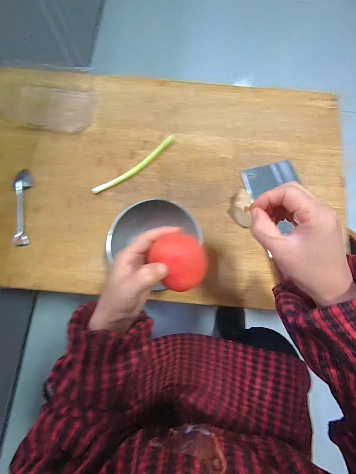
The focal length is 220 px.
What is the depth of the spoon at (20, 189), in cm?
40.5
